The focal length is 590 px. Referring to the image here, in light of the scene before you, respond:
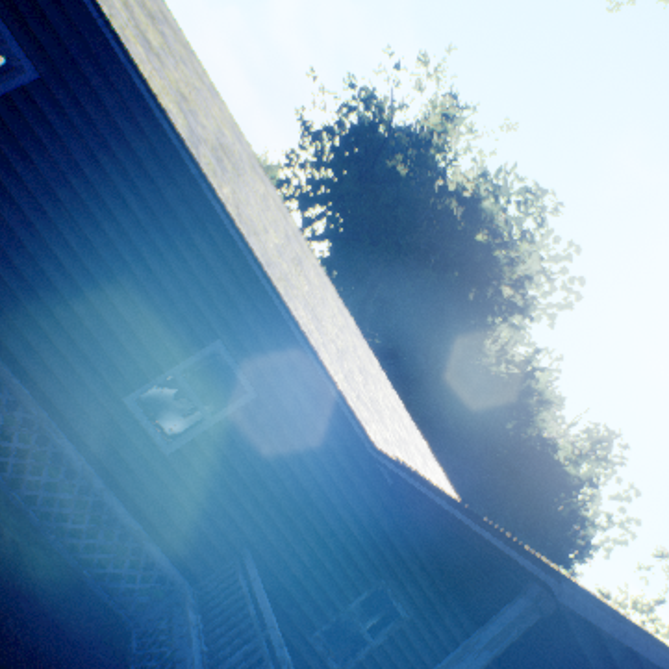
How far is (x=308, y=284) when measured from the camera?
10980 mm

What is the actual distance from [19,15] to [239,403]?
18.6 ft

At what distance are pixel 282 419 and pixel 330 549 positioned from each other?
242 centimetres

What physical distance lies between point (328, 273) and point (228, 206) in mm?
45839

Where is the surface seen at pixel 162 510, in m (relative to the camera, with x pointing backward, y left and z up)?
(-9.03, 2.53, -2.68)

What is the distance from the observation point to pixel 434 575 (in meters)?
10.4

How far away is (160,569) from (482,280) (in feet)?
115

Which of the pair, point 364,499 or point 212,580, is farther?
point 364,499

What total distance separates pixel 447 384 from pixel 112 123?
35.5 metres

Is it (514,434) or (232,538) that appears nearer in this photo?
(232,538)

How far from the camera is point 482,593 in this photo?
26.5 feet

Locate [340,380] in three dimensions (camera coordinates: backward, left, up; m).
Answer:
(-8.60, -0.13, -0.70)

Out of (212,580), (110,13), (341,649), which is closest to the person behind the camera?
(110,13)

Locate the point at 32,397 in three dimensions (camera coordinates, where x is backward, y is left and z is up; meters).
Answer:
(-8.45, 4.00, -0.90)

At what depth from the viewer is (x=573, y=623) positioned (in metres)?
5.19

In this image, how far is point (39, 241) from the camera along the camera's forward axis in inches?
332

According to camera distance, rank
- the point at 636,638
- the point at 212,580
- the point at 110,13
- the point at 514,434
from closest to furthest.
the point at 636,638 < the point at 110,13 < the point at 212,580 < the point at 514,434

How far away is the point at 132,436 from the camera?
29.1 ft

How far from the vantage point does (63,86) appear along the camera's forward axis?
843 cm

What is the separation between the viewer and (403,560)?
10.2 meters

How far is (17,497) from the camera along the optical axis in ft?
28.1

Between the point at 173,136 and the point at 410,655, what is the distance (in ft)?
30.5
